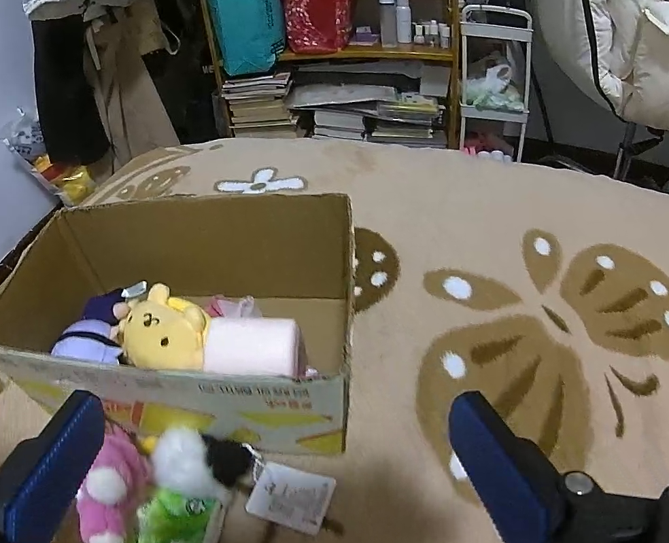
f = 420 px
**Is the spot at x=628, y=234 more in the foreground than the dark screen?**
There isn't a dark screen in this view.

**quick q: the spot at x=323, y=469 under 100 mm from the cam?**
no

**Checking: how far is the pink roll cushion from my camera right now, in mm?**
Roughly 214 mm.

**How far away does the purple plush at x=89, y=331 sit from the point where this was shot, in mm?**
Depth: 273 mm.

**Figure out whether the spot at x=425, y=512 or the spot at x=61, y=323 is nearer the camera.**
The spot at x=425, y=512.

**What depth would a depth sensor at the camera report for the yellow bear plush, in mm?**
Maybe 272 mm.

